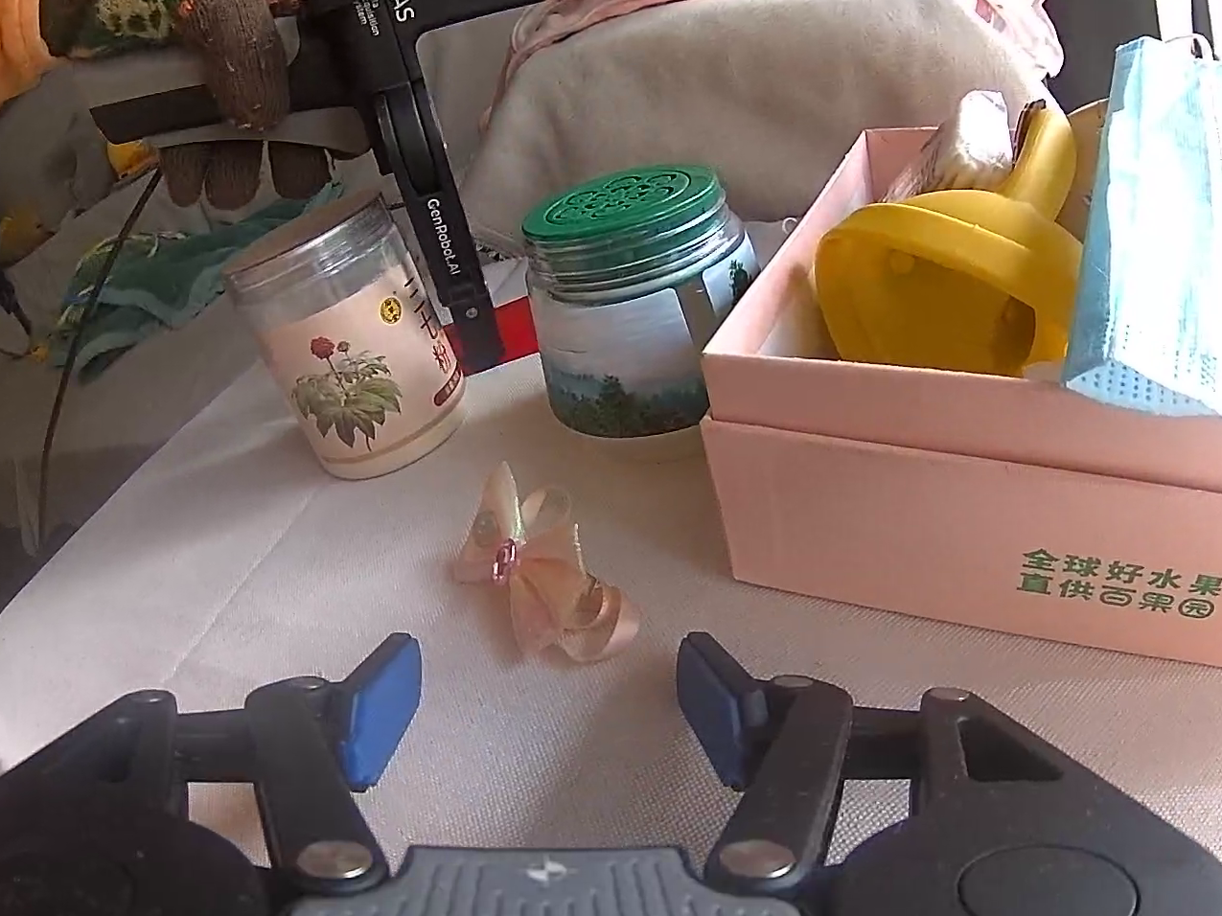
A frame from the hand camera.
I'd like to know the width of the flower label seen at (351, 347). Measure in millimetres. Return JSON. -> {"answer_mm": 69}
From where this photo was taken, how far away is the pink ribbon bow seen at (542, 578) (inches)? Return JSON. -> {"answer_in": 7.3}
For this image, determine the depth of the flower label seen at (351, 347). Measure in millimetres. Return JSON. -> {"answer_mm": 255}
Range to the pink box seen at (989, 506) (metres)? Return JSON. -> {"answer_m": 0.123}
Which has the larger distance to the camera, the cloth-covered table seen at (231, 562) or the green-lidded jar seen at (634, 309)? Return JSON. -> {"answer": "cloth-covered table"}
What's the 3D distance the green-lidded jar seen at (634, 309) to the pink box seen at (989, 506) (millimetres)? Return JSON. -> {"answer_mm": 112}
